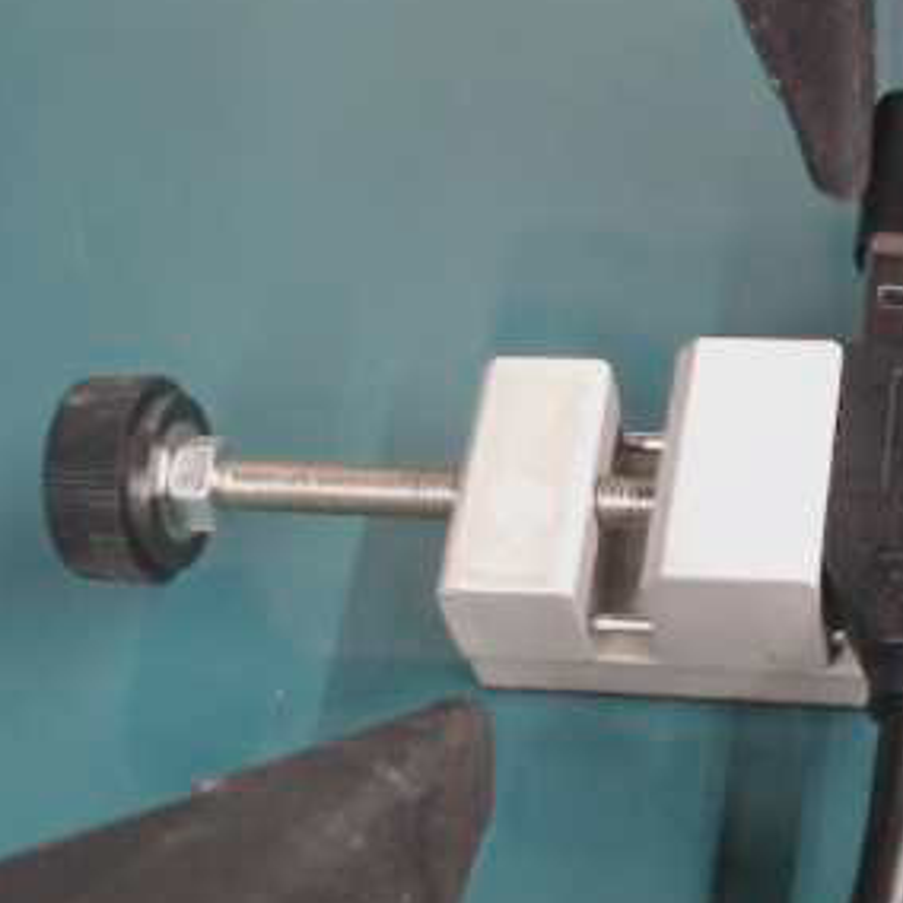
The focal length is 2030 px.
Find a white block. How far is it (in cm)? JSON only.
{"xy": [732, 551], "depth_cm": 16.9}
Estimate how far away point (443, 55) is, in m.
0.231
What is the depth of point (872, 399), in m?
0.175
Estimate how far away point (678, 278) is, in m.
0.211
